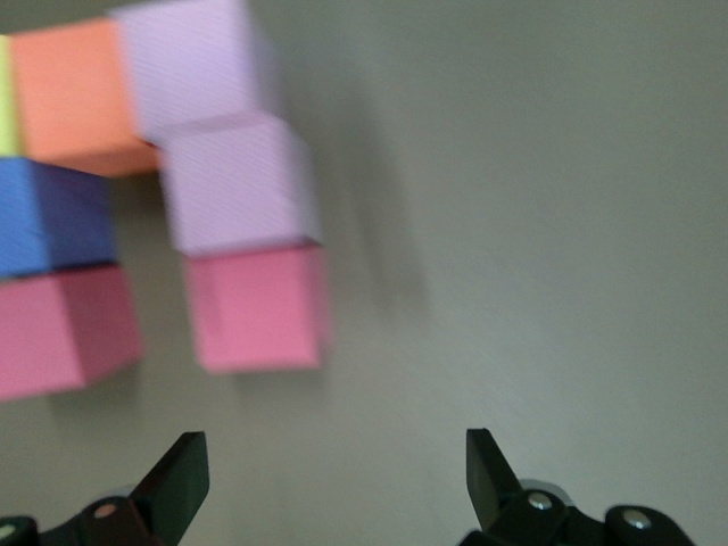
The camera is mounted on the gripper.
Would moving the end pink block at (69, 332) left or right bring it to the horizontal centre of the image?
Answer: right
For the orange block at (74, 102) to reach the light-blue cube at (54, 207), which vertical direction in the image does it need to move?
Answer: down
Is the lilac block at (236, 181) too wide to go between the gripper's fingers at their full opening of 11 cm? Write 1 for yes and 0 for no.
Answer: 0
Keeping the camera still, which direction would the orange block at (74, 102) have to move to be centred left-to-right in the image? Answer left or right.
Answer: right
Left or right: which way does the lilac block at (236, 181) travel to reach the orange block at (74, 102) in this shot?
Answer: left
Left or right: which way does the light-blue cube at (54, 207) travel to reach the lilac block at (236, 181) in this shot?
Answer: right
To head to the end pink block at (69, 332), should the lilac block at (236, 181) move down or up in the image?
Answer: down
